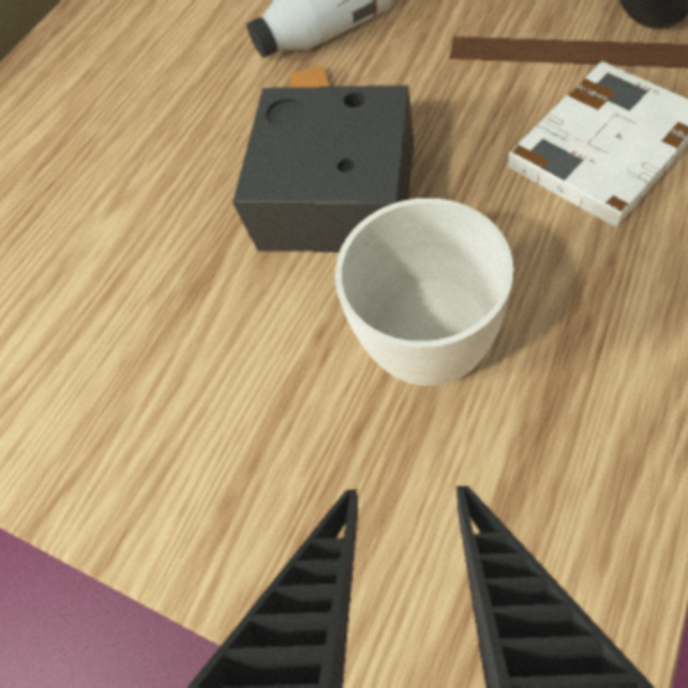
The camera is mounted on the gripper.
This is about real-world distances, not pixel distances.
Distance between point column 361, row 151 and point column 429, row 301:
11.3 centimetres
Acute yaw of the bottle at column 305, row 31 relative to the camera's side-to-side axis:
31 deg
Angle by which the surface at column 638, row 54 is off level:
2 deg
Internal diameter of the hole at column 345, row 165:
1.2 centimetres
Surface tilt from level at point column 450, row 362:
85 deg
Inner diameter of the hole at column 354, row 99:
1.6 centimetres
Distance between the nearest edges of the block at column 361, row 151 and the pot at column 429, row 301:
1.7 centimetres
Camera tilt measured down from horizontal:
61 deg
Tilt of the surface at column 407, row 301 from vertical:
90 deg
